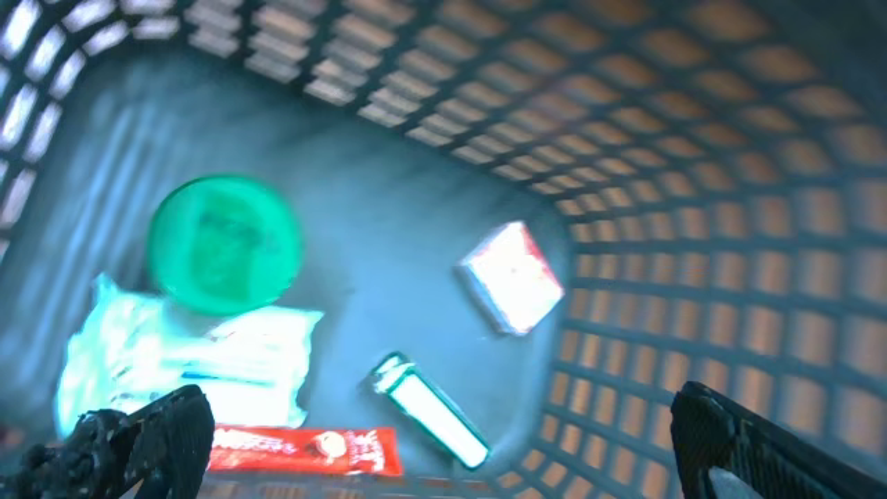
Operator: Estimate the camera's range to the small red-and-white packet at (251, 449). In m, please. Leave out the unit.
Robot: 0.246
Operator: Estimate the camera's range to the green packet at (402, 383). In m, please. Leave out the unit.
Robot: 0.292
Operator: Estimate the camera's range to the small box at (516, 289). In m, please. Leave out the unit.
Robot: 0.344
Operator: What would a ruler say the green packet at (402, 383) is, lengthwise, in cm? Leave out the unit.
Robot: 9.8
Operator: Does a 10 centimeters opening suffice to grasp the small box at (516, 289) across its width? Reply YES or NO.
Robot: YES.
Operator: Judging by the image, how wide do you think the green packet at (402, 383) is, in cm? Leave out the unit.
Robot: 2.4
